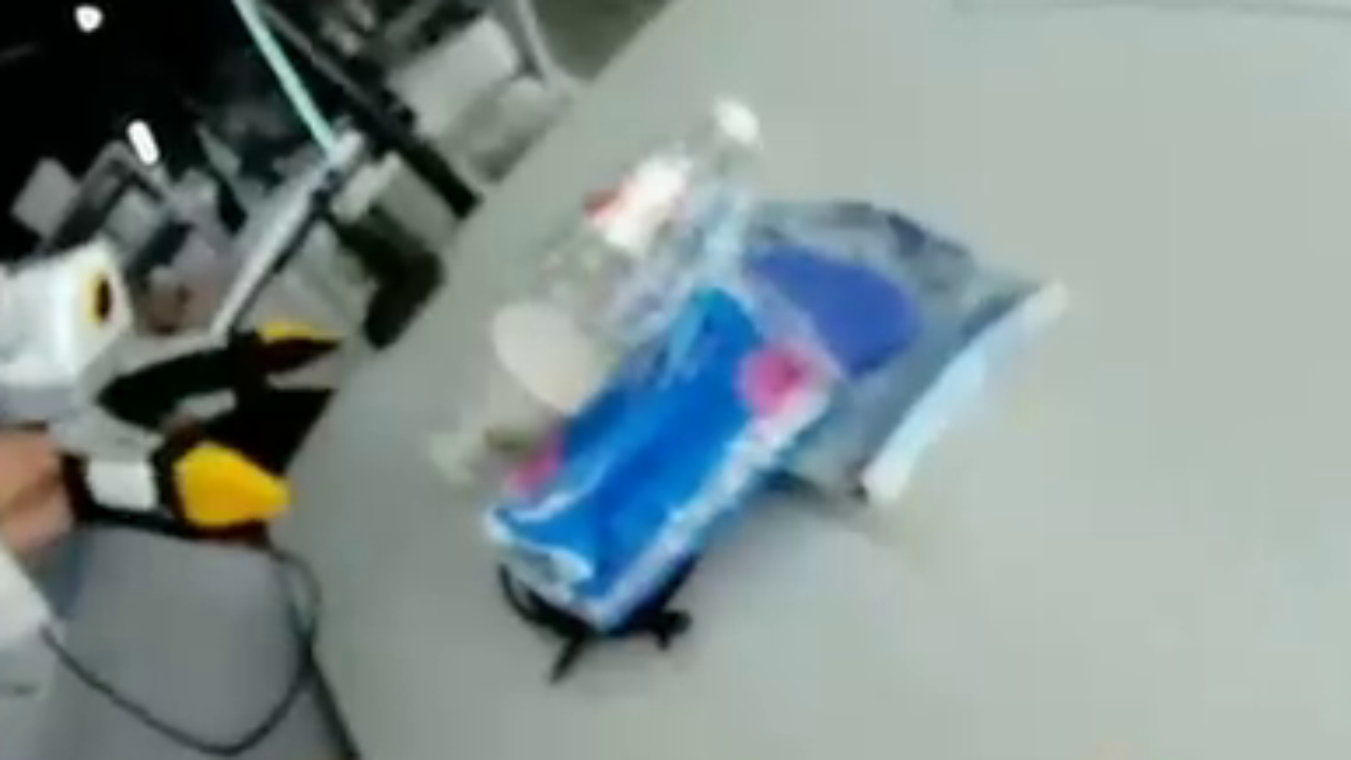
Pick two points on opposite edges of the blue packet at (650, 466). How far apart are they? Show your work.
True size ≈ 12.9 cm
Endpoints: (531, 586), (781, 336)
Apparent size = √((781 - 531)² + (586 - 336)²) = 354 px
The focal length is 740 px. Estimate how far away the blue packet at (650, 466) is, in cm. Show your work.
Distance from the camera = focal length × true size / apparent size = 740 × 12.9 / 354 = 27.0 cm
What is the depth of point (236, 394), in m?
0.348
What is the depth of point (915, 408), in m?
0.226
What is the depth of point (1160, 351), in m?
0.211
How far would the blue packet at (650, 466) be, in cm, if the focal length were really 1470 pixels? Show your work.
Distance from the camera = focal length × true size / apparent size = 1470 × 12.9 / 354 = 53.6 cm
